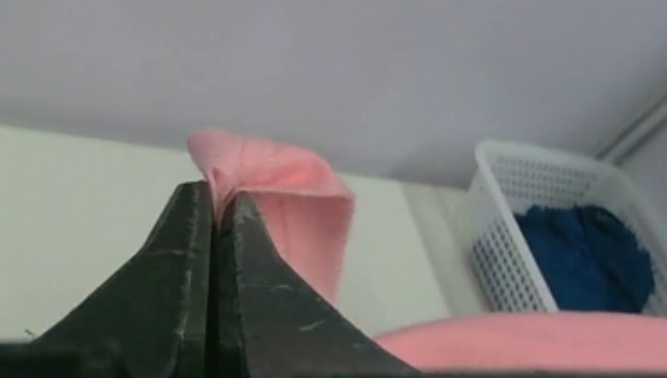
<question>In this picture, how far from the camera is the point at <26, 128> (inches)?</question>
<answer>29.8in.</answer>
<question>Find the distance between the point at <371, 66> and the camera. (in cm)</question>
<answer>82.6cm or so.</answer>
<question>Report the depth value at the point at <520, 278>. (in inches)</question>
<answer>About 33.7in from the camera.</answer>
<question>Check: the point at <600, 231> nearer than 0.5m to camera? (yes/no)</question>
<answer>no</answer>
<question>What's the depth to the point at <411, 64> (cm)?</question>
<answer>Approximately 84.3cm.</answer>
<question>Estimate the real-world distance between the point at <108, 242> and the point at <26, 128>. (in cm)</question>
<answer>They're about 15.3cm apart.</answer>
